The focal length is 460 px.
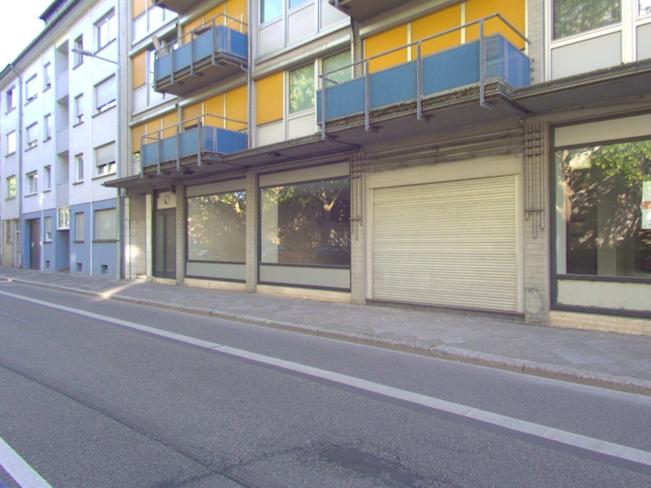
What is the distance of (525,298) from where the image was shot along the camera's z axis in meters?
7.99

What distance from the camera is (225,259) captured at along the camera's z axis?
17.2 m

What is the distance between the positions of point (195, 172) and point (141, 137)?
549cm

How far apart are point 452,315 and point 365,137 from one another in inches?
154

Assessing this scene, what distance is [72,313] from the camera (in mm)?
11200

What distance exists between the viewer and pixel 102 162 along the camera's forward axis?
68.7 ft

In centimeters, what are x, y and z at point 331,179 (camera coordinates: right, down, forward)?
(16, -150, 1110)

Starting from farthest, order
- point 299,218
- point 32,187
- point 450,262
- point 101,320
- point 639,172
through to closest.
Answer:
point 32,187 > point 299,218 > point 639,172 > point 101,320 > point 450,262

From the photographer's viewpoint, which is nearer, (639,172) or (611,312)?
(611,312)

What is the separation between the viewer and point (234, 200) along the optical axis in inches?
641

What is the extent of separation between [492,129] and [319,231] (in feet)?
42.5

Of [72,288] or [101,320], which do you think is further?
[72,288]

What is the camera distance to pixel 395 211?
992 centimetres

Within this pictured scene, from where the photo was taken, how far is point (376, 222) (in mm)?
10279

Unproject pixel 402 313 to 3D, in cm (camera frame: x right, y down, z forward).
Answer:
(158, 138, 939)

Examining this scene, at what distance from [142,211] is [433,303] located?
13.9m

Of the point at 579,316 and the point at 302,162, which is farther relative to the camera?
the point at 302,162

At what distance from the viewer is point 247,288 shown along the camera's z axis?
526 inches

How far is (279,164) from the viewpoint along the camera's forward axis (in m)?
12.2

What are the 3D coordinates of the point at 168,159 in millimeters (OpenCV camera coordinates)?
(-4621, -2432, 13721)

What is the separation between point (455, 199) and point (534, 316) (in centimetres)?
255

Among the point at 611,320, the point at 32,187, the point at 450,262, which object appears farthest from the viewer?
the point at 32,187

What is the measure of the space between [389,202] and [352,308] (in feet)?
7.95
